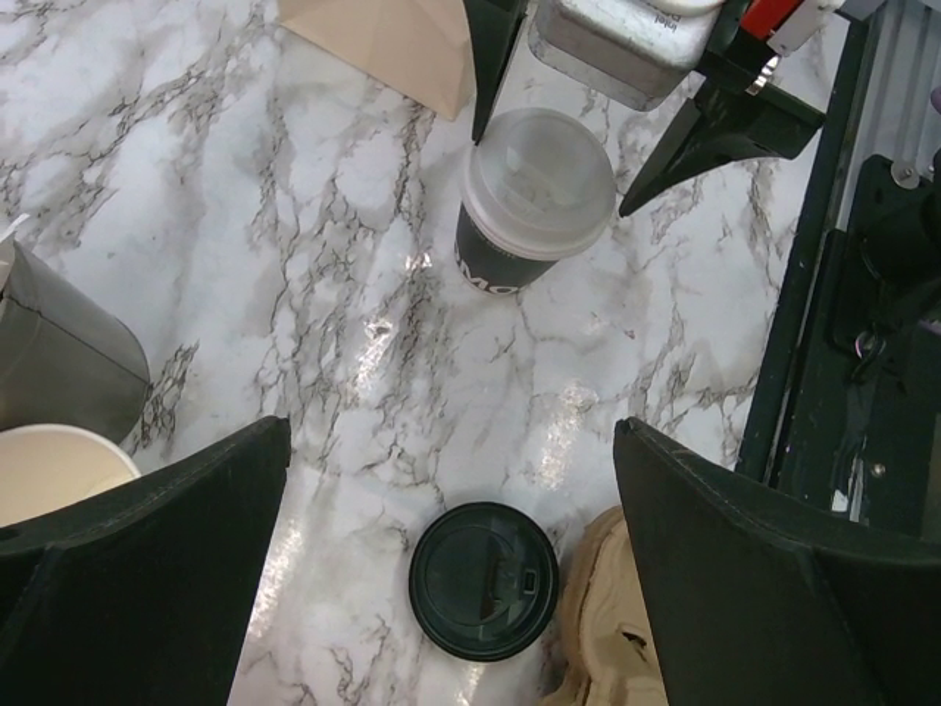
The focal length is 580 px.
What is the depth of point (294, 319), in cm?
38.5
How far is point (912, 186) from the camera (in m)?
0.52
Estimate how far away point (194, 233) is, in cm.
38.6
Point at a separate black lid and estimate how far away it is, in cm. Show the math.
Position in the image: (484, 578)
Endpoints: (484, 502), (484, 662)
Size in pixels = 662 - 502 = 160 px
Actual size: about 9.3 cm
Depth = focal length * actual size / size in pixels = 580 * 9.3 / 160 = 33.7 cm
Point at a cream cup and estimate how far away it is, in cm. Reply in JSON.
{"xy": [44, 471], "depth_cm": 25.9}
